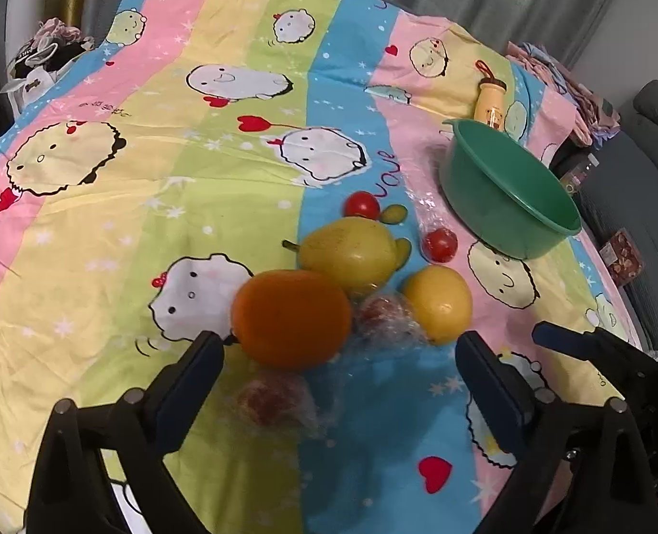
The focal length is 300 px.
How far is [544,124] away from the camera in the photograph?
562 mm

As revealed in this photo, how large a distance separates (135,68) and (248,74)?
198 mm

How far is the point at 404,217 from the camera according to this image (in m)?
0.267

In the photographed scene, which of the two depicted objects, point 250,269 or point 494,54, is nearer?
point 250,269

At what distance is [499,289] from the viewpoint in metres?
0.260

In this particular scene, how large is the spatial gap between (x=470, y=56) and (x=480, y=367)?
677mm

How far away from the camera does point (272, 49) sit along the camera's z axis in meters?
0.423

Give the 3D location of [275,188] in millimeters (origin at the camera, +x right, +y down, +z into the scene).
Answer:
(-47, -69, 251)

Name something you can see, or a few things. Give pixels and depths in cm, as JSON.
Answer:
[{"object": "red tomato", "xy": [362, 205], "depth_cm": 24.0}, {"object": "cartoon-printed striped cloth", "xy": [103, 236], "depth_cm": 17.2}, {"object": "yellow citrus fruit", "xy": [439, 303], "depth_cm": 17.6}, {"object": "orange", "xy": [293, 320], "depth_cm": 13.4}, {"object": "small green fruit", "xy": [396, 213], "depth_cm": 26.3}, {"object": "green plastic bowl", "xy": [487, 188], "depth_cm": 24.9}]

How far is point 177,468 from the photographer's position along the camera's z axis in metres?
0.109

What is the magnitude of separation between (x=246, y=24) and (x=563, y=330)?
0.622 meters

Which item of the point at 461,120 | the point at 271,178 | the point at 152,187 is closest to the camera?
the point at 152,187

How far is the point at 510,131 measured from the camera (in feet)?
1.892

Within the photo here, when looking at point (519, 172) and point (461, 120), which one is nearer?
point (461, 120)

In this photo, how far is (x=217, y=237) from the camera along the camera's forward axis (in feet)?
0.674

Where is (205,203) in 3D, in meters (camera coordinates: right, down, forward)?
(-0.100, -0.050, 0.218)

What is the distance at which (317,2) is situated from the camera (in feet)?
1.235

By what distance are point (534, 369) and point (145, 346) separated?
30.0 cm
